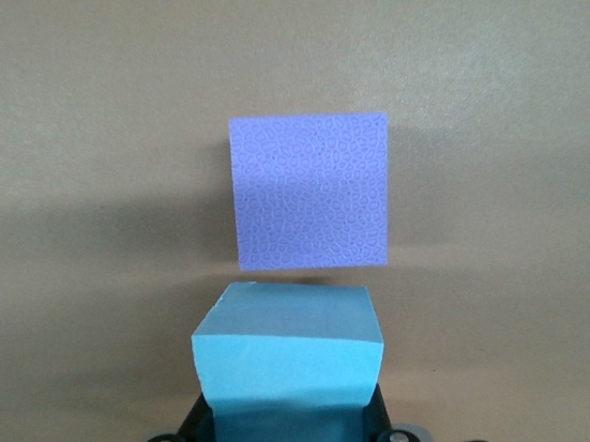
To fit around the purple block @ (308, 173), the fingers should spread 6 cm.
The blue block @ (287, 354) and the purple block @ (308, 173) differ in depth, and the closer of them is the blue block.
